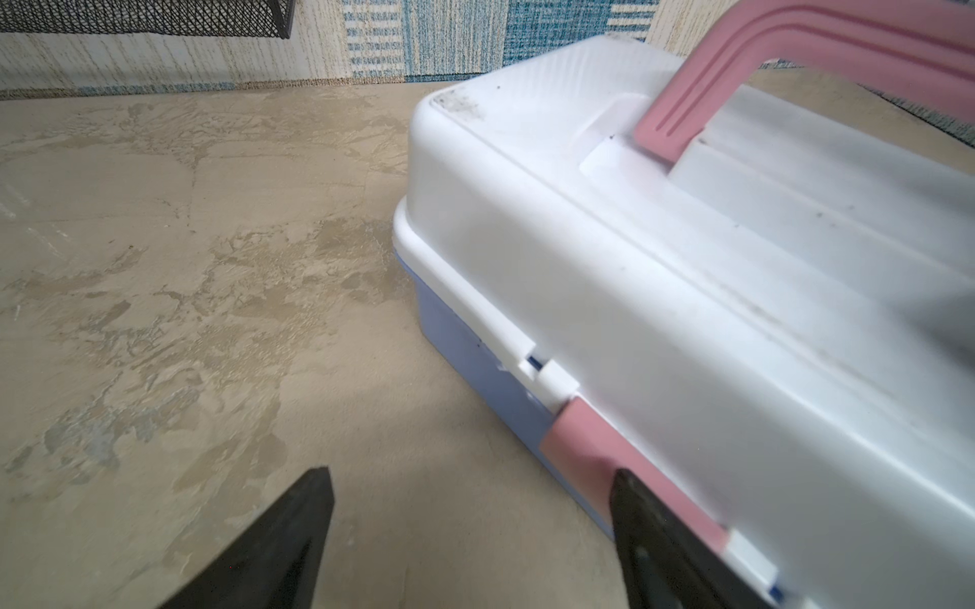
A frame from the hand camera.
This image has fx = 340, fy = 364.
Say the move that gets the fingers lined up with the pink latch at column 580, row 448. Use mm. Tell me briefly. Approximately 34 mm to the right and 3 mm up.
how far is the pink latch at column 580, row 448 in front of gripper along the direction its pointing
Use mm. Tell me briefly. Approximately 10 mm.
